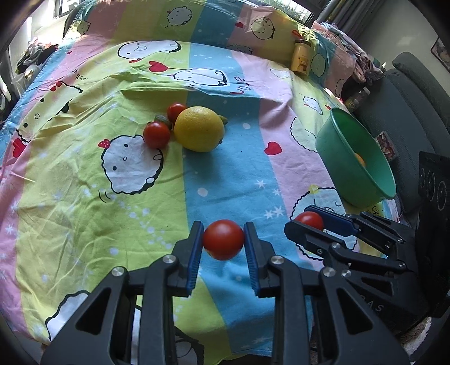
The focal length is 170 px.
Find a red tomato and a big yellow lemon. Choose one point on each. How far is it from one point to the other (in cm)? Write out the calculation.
Red tomato: at (223, 239), depth: about 10.5 cm
Big yellow lemon: at (199, 128), depth: about 17.0 cm
Gap across the image: about 9.5 cm
Depth gap = 17.0 - 10.5 = 6.5 cm
Distance = sqrt(gap across the image^2 + depth gap^2) = sqrt(9.5^2 + 6.5^2) = 11.5 cm
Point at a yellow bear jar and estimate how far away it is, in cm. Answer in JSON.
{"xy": [301, 57], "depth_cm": 43.6}
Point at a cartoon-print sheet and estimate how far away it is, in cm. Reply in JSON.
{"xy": [225, 174], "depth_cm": 20.4}
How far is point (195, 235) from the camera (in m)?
0.100
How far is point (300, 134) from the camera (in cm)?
25.0
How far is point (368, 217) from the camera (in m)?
0.129
